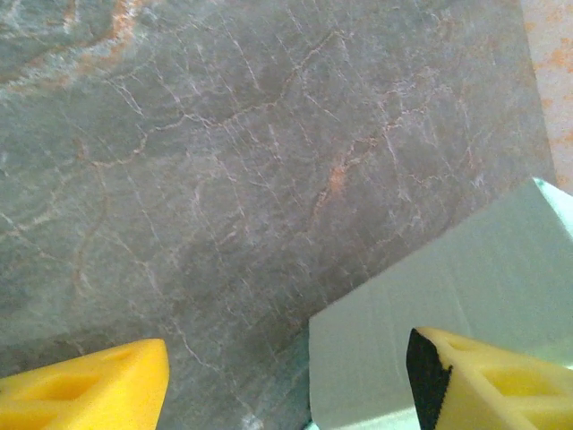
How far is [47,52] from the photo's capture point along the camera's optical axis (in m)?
0.101

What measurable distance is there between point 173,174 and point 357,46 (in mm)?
152

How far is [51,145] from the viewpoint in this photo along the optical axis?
0.322ft

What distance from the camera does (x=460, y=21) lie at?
1.141 feet

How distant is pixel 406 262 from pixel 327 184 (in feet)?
0.220

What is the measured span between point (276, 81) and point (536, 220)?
11.7 centimetres

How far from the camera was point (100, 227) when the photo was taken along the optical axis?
104 millimetres

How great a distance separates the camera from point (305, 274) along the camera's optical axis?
15.8cm

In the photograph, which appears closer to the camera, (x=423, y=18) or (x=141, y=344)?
(x=141, y=344)

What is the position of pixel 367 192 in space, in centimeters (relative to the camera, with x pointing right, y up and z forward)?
(4.8, 1.3, 19.8)

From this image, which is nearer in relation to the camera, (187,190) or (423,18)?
(187,190)

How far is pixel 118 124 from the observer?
0.111 metres

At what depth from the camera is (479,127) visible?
0.341 m

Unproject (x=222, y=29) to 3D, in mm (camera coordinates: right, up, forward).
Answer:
(-25, 77, 144)

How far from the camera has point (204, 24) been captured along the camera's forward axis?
13.9 centimetres

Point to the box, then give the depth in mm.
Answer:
(448,287), 102 mm

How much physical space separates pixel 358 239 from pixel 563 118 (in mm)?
655

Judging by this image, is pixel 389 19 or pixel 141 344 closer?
pixel 141 344
